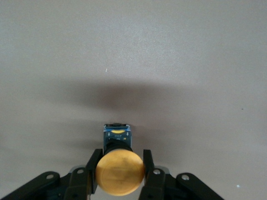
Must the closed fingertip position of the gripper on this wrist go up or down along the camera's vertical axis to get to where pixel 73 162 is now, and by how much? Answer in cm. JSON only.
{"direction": "down", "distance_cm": 2.0}

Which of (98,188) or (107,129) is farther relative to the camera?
(98,188)

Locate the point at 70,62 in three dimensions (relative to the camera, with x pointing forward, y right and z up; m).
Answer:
(0.185, -0.074, 0.043)

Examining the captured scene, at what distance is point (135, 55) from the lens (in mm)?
185

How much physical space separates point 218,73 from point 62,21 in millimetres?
188

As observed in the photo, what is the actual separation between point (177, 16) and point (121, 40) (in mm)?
68

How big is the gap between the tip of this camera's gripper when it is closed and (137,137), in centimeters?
4.1

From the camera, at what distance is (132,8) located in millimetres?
177

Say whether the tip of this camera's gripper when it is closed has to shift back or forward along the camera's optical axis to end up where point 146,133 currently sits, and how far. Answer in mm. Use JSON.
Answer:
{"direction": "forward", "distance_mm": 36}

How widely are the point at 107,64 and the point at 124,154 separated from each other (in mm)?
105

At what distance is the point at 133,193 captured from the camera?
0.700 feet

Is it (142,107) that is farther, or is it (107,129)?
(142,107)

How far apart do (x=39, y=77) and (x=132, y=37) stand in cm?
11.7

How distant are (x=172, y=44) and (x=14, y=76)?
187 millimetres

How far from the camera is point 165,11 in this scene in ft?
0.58

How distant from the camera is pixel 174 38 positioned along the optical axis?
0.597ft

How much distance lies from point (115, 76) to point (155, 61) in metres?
0.05

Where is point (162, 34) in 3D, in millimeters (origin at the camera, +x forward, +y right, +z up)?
(181, 31, 74)

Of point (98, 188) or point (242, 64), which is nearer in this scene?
point (242, 64)

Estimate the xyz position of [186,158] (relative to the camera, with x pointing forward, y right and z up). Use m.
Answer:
(0.206, 0.067, -0.074)

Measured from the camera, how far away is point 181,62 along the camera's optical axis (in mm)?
186

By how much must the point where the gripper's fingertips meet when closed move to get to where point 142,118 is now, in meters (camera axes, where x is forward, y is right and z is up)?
(0.033, 0.021, 0.039)

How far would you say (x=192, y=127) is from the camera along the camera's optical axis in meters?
0.20

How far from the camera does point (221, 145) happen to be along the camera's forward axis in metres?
0.20

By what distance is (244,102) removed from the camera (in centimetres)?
19.5
